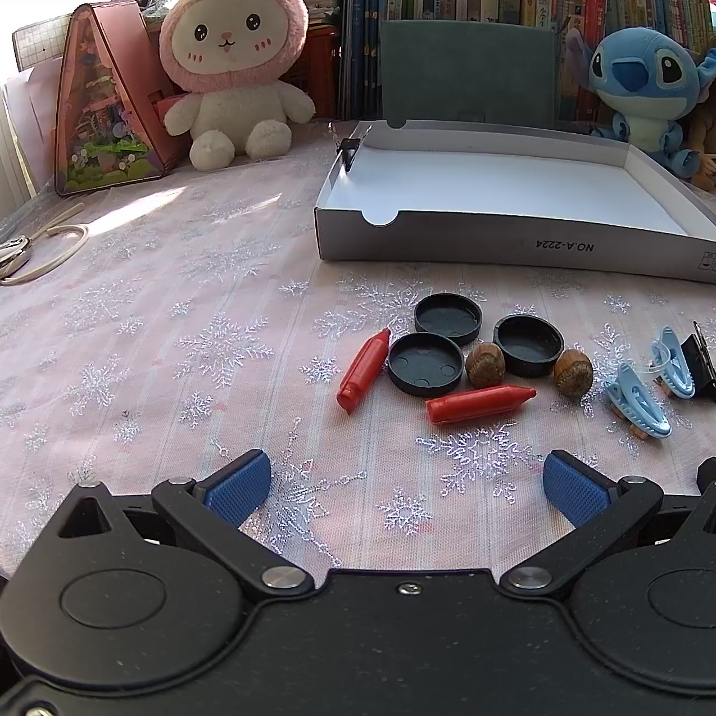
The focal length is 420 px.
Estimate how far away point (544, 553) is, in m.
0.065
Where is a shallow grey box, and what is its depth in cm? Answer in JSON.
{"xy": [426, 191], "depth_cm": 32.1}
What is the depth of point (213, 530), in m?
0.071
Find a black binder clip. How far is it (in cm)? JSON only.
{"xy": [697, 356], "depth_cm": 17.9}
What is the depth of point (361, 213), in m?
0.223
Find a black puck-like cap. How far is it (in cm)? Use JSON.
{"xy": [426, 363], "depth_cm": 18.8}
